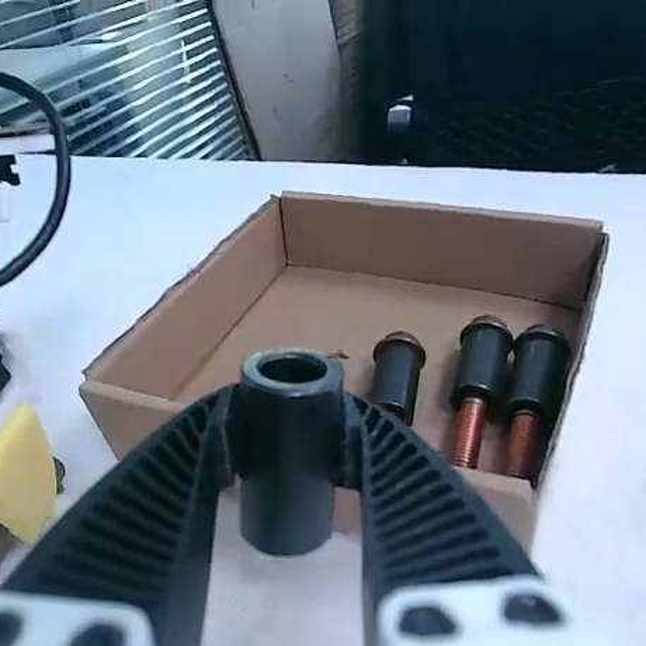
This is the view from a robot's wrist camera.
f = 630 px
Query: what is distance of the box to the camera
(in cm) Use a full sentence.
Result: Measured from the camera, the box is 27.4 cm away.
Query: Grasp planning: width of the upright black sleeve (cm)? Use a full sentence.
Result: The span of the upright black sleeve from edge to edge is 2.0 cm.
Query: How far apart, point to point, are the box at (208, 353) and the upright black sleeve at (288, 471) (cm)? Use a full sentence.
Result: distance from the box to the upright black sleeve is roughly 16.5 cm
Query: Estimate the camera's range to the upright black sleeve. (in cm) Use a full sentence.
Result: The camera is separated from the upright black sleeve by 11.6 cm.
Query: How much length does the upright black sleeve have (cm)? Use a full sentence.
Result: Judging from the image, the upright black sleeve is about 4.1 cm long.
